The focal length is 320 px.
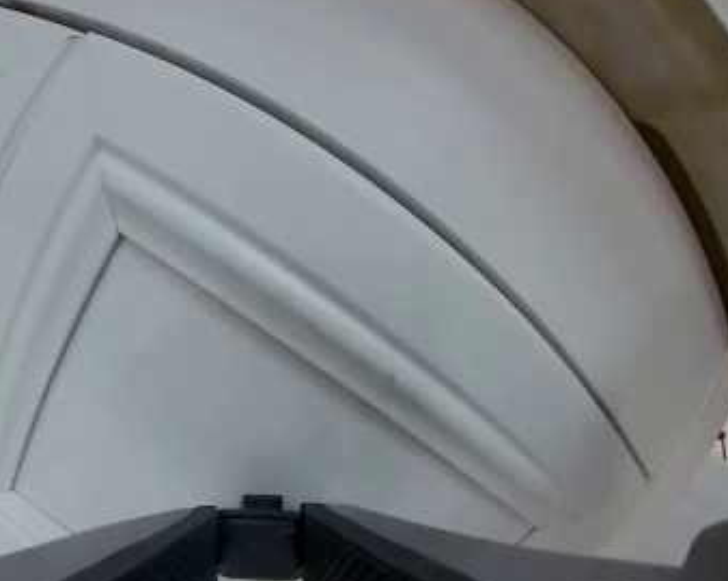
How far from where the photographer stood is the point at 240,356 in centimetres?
11.0

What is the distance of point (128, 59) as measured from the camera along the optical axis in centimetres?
9.1

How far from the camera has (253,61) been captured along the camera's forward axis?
10.0cm

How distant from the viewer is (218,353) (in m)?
0.108

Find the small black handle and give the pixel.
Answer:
(259, 530)
